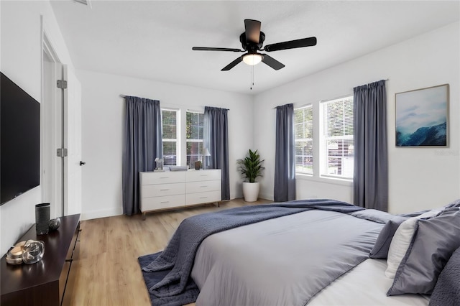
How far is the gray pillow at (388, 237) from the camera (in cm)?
128.0
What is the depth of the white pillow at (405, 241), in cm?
112.5
